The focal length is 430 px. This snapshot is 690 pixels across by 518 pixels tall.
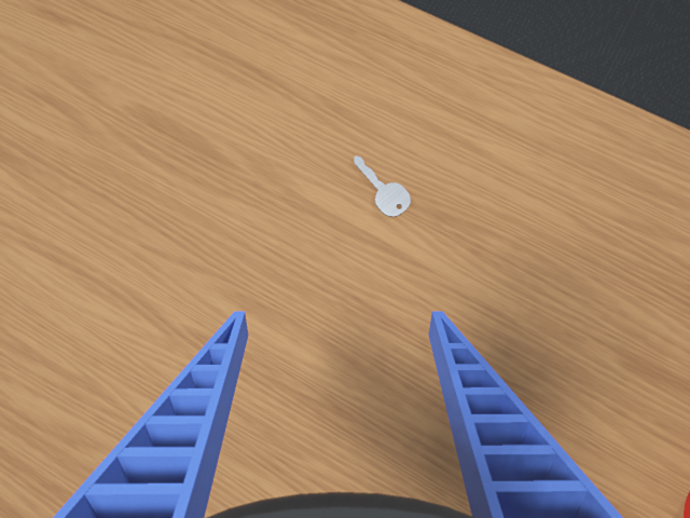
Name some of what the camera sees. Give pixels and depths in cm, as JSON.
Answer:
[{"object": "key", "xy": [386, 192], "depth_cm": 29.3}]

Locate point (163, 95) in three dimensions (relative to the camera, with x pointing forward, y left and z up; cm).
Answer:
(31.6, 13.5, 12.1)

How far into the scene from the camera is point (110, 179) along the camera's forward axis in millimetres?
306

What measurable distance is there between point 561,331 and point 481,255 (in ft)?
0.228

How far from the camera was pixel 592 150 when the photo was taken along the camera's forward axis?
295mm

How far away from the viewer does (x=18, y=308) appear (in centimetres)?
29.1

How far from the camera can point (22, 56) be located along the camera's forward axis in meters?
0.327

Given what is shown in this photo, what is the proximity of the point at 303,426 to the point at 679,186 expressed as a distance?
0.296 metres

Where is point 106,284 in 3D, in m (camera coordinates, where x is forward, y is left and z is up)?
(0.292, 0.163, -0.017)

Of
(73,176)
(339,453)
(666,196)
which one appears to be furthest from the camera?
(73,176)

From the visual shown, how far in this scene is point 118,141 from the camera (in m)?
0.311

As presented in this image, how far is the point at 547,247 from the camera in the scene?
0.284 metres

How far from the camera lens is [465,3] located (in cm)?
115.7

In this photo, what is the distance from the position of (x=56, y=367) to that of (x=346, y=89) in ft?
0.905

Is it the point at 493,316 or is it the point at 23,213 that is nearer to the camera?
the point at 493,316

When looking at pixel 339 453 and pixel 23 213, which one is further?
pixel 23 213

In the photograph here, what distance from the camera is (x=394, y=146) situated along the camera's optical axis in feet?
0.990

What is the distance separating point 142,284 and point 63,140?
4.98 inches
